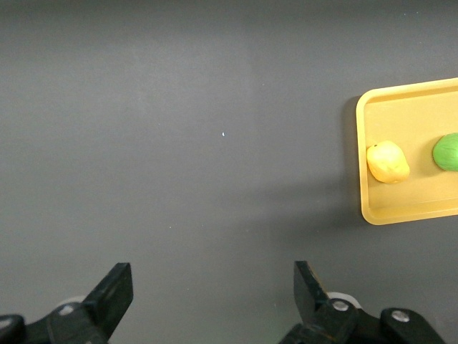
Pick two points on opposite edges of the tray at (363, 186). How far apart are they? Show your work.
Actual span: about 26.5 cm
Edges: (405, 85), (413, 220)
Apparent span = sqrt((413 - 405)^2 + (220 - 85)^2) = 135 px
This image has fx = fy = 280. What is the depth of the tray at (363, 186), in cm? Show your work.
Depth = focal length * actual span / apparent span = 280 * 26.5 / 135 = 55.0 cm
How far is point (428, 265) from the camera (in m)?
0.596
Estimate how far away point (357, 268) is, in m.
0.595
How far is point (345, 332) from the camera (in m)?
0.091
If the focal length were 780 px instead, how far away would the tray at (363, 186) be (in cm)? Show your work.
Depth = focal length * actual span / apparent span = 780 * 26.5 / 135 = 153.1 cm
